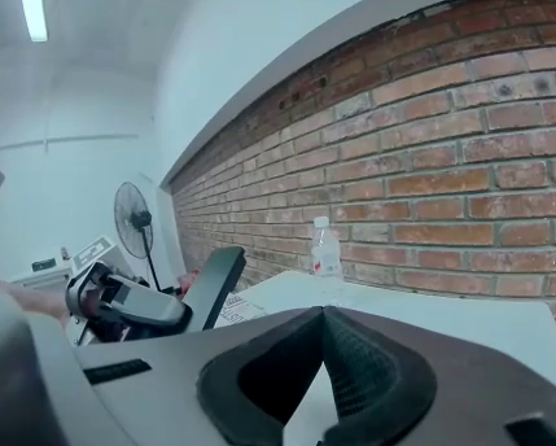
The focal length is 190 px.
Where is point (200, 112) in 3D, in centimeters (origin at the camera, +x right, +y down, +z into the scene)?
(-42.4, -56.1, 93.3)

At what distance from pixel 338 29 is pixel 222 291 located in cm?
59.0

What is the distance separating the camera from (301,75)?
57.1 centimetres

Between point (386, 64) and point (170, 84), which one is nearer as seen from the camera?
point (386, 64)

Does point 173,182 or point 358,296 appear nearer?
point 358,296

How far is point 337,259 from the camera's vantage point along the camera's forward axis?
0.421m

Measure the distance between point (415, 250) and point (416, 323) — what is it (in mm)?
173

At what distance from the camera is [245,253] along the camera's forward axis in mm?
1087

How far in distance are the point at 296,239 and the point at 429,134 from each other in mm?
552

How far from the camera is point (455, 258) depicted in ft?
1.055

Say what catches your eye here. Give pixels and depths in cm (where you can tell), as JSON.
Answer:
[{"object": "handset", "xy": [214, 283], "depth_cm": 22.3}, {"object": "fan", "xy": [138, 210]}]

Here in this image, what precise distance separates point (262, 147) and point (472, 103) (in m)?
0.735

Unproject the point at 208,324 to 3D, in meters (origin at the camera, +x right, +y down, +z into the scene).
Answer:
(-0.073, 0.101, 0.189)

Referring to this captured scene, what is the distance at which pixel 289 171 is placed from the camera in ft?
2.289

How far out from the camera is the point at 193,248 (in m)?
2.014

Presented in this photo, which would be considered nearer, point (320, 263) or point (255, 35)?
point (320, 263)

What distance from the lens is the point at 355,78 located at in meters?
0.428

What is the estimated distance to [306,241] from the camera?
0.692m
